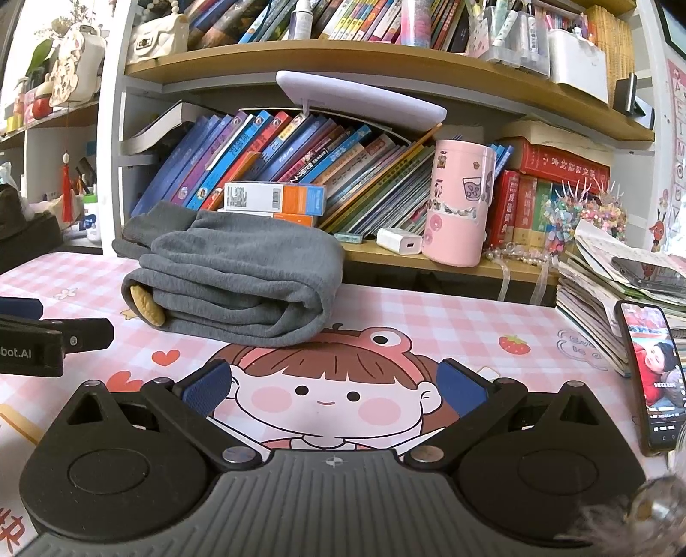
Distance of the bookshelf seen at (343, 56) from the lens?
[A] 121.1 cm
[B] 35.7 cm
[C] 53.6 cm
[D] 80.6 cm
B
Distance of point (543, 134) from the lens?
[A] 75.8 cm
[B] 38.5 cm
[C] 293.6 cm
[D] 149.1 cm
B
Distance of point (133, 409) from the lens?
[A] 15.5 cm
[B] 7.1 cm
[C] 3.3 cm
B
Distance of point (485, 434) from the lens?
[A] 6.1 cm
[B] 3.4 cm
A
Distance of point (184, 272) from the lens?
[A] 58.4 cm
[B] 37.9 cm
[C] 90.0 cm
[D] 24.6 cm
D
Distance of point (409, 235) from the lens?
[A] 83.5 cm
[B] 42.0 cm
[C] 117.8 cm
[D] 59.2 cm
B
